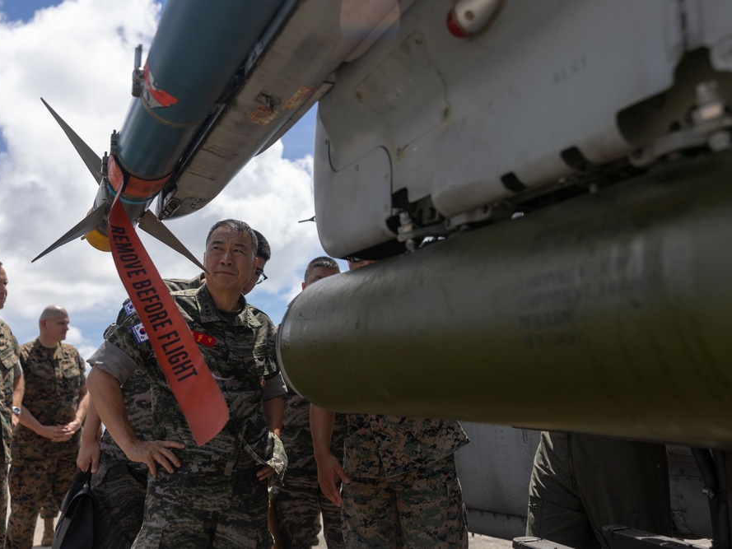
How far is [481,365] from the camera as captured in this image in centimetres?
117

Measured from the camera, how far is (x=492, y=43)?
1.32 m

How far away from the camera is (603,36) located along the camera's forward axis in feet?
3.54

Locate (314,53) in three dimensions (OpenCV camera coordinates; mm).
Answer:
(-132, -570, 1658)

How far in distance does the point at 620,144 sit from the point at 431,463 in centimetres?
190

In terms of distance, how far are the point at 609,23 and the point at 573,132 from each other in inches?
7.3

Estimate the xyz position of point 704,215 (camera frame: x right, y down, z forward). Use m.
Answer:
(0.46, -0.08, 0.87)

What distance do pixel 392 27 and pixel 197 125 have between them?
2.88ft

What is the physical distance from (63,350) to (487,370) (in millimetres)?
5182

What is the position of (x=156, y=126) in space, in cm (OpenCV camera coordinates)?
(-73, -52, 224)

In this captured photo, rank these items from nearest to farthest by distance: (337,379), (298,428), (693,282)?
(693,282) < (337,379) < (298,428)

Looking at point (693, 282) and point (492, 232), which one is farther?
point (492, 232)

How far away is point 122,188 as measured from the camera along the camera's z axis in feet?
8.77

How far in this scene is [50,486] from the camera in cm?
511

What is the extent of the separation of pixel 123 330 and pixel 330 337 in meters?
1.24

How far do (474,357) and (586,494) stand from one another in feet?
5.39

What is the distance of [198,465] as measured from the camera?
2.37 meters

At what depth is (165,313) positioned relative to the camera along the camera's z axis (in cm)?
238

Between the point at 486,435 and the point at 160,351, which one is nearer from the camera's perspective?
the point at 160,351

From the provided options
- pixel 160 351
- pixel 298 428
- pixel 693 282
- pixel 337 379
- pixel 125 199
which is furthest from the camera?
pixel 298 428

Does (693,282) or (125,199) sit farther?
(125,199)

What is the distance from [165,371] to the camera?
2.27 m

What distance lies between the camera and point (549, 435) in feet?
8.84
